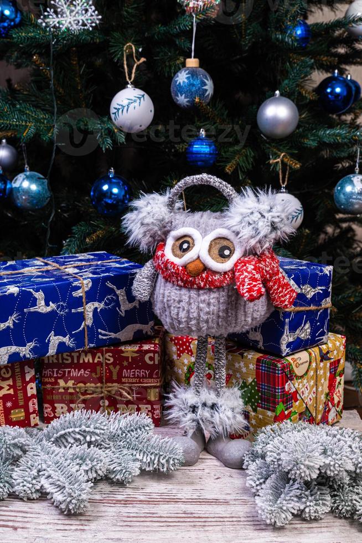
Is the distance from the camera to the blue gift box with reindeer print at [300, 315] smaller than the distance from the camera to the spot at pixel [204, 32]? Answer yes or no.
Yes.
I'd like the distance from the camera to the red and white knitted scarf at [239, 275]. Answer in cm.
About 106.1 centimeters.
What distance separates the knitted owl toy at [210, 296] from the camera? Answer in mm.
About 1093 millimeters.
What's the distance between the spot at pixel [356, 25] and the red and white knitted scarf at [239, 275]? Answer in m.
About 0.602 meters.
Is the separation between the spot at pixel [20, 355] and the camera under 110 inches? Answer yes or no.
Yes.
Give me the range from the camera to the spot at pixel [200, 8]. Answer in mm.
About 1282 millimeters.
